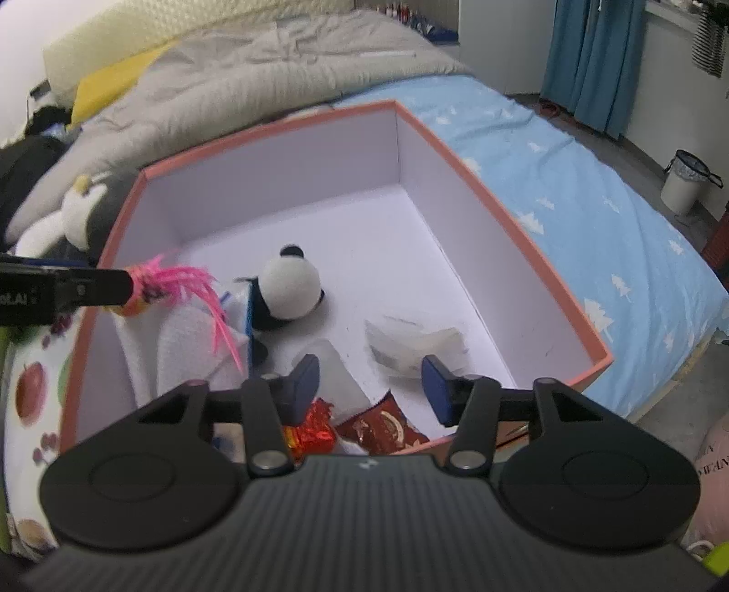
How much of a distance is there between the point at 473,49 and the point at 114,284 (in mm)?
1951

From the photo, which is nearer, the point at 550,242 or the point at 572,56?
the point at 550,242

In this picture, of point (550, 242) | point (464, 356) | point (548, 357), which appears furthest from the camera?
point (550, 242)

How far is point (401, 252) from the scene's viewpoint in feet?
1.134

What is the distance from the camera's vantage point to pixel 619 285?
29.5 centimetres

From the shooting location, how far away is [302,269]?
26.4cm

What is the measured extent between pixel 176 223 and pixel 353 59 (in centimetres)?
58.8

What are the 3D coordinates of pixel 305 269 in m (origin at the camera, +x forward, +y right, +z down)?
(0.267, -0.052, -0.010)

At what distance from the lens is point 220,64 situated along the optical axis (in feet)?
2.385

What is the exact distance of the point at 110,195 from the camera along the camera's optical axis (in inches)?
13.18

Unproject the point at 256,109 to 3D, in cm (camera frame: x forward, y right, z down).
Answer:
(56.4, -21.9, -33.2)

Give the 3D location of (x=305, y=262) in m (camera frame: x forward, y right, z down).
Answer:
(0.268, -0.053, -0.015)

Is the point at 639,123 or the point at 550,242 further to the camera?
the point at 639,123

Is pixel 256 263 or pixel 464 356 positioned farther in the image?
pixel 256 263

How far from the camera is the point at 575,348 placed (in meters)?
0.153

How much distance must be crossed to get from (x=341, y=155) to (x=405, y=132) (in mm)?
80

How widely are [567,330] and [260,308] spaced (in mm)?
221

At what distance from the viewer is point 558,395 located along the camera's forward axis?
0.254 feet

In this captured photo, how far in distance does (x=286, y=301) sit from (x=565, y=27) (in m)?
2.278

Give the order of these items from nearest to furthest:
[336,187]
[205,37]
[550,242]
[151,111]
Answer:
[550,242] < [336,187] < [151,111] < [205,37]

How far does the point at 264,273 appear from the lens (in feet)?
0.862

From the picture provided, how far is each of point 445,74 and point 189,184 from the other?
68.8 cm

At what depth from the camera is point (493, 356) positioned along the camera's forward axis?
26.1cm
